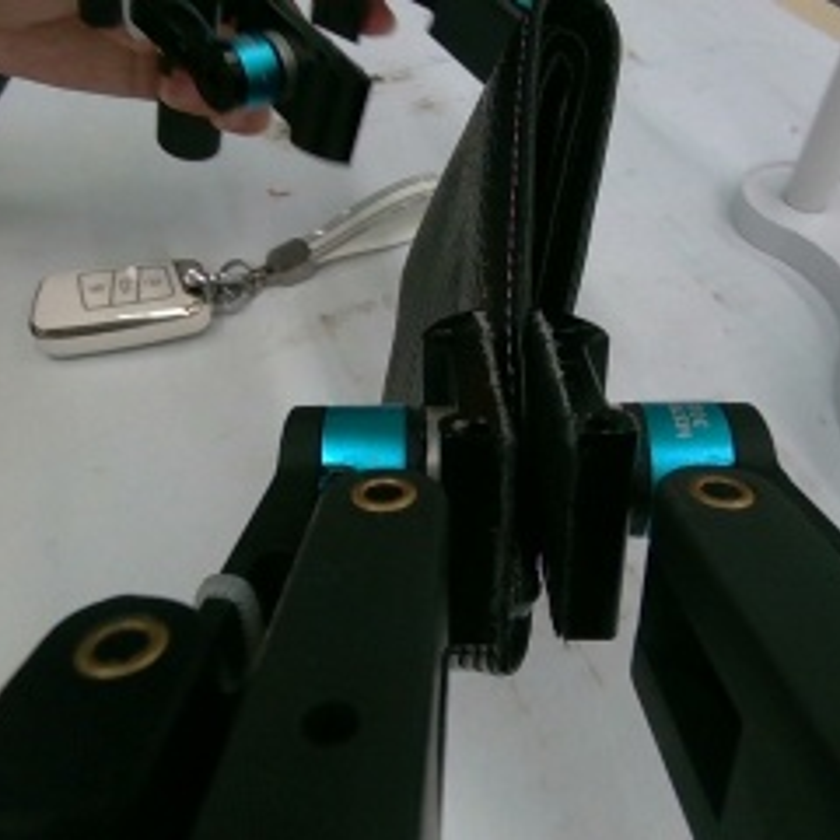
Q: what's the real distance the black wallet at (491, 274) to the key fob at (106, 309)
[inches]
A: around 8.9 in
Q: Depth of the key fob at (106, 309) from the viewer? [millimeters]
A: around 289 mm
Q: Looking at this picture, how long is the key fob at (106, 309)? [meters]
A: around 0.065 m
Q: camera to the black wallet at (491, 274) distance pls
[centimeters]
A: around 11.1 cm
